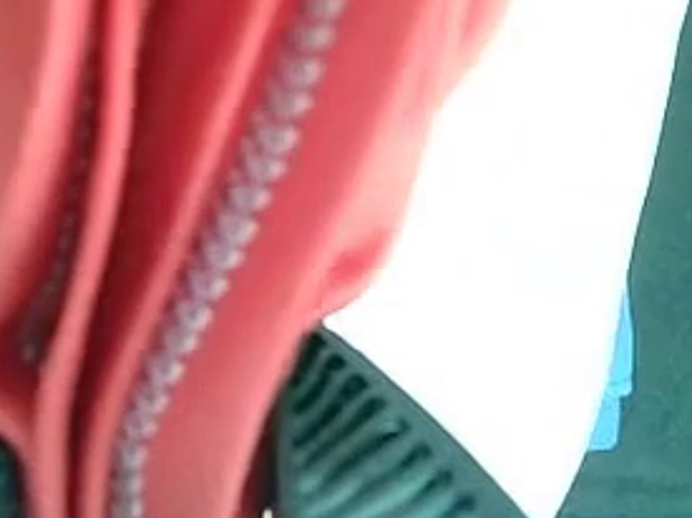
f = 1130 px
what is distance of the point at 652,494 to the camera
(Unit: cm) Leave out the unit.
28.8
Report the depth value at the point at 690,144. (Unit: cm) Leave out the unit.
28.5
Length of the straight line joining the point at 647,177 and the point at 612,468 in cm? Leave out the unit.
7.0
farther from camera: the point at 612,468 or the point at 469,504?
point at 612,468
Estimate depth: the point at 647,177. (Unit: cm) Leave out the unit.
28.1
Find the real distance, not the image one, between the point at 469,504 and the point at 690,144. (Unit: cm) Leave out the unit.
20.6
